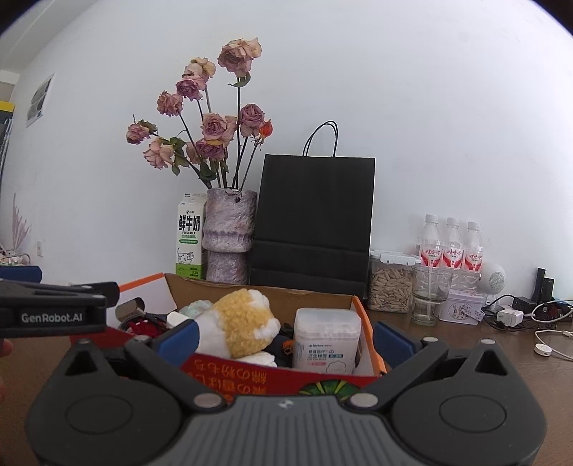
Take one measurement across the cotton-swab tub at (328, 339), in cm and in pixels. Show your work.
True span ≈ 6.5 cm
Edge pixels: (293, 338), (358, 342)
Apparent span = √((358 - 293)² + (342 - 338)²) = 65 px
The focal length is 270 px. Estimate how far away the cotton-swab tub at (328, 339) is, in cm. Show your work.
Depth = focal length · true span / apparent span = 270 · 6.5 / 65 = 27.0 cm
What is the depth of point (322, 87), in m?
0.615
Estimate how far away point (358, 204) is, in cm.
52.4
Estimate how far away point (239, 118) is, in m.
0.496
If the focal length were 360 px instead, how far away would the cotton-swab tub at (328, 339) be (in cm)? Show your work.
Depth = focal length · true span / apparent span = 360 · 6.5 / 65 = 36.0 cm
